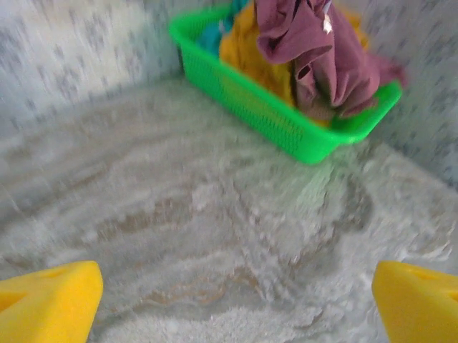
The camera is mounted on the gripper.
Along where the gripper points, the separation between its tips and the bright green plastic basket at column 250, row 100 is 36.3 cm.
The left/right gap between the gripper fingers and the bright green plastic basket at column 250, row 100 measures 2.2 cm to the right.
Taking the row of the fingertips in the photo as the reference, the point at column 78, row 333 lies below it.
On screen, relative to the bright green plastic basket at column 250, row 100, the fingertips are lower.
